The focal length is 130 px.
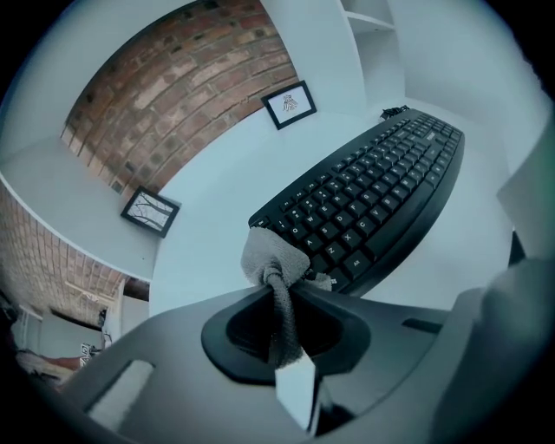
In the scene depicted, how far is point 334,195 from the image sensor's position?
0.466 ft

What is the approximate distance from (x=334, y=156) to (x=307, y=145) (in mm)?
111

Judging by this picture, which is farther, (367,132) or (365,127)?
(365,127)

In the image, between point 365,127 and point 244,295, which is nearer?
point 244,295

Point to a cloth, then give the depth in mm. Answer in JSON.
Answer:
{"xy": [273, 256], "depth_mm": 112}

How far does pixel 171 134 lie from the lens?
30.8 cm

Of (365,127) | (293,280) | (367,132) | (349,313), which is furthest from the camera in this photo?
(365,127)

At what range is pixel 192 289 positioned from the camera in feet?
0.583

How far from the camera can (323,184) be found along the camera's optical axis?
156mm

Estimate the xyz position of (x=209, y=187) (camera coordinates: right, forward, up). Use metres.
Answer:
(-0.202, 0.344, 0.095)

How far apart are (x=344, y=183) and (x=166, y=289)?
370 millimetres

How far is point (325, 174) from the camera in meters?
0.159

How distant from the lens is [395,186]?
0.379 feet

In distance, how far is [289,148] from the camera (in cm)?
27.7

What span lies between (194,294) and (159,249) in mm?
259

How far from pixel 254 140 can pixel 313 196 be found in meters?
0.357

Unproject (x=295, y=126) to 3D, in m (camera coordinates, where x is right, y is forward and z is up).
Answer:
(0.046, 0.347, 0.287)

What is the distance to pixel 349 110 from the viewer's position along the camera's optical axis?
27.1cm
